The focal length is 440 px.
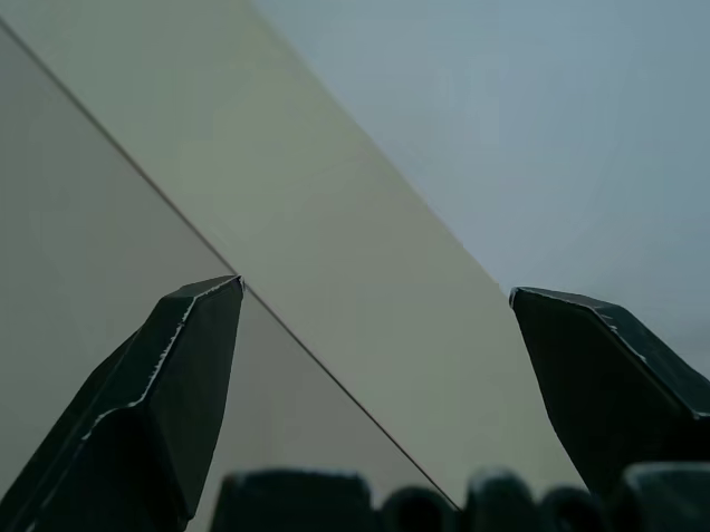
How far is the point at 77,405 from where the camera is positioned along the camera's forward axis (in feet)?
0.186

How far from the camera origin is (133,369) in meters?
0.060

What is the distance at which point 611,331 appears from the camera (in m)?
0.068

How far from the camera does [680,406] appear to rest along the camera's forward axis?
0.187ft

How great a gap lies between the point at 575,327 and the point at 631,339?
0.011m

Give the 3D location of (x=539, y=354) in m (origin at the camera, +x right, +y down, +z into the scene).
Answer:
(0.037, 0.018, 0.090)

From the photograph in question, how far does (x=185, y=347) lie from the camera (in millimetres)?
67

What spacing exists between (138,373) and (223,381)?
0.029 meters

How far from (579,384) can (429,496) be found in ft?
0.114

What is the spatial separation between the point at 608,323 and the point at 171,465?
0.226 feet

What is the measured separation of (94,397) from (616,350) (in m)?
0.074

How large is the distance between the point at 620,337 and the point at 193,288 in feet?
0.247

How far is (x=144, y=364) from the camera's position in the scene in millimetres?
60

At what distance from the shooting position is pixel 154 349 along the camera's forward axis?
0.206ft

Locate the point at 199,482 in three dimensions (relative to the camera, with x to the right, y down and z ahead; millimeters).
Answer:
(-25, 35, 70)

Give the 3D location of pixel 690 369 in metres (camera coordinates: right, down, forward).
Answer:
(0.047, 0.015, 0.062)

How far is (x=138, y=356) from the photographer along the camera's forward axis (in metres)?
0.062

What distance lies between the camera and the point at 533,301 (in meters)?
0.093
